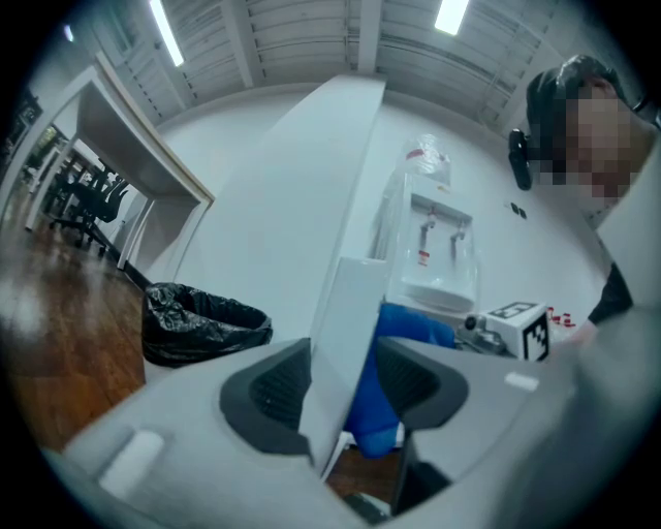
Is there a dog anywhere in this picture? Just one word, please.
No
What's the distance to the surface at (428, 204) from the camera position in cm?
44.2
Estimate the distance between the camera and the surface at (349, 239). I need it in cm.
70.3
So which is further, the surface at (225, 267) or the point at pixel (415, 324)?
surface at (225, 267)
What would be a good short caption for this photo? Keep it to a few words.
Gripper's view inside an office
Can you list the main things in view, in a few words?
Gripper jaws, trash bin, water dispenser, person, doorway
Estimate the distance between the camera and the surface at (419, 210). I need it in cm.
45.4
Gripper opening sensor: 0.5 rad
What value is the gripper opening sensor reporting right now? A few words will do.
0.5 rad
